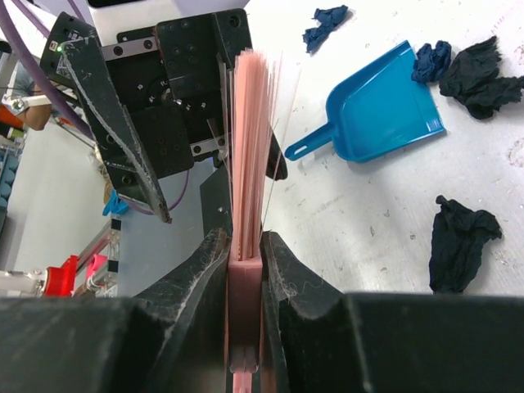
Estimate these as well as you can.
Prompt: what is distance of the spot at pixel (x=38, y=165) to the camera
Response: The spot at pixel (x=38, y=165) sits about 274 cm away.

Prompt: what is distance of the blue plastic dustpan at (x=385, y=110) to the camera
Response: The blue plastic dustpan at (x=385, y=110) sits about 41 cm away.

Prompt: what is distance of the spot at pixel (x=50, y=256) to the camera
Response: The spot at pixel (x=50, y=256) sits about 247 cm away.

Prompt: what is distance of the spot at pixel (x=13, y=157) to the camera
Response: The spot at pixel (x=13, y=157) sits about 271 cm away.

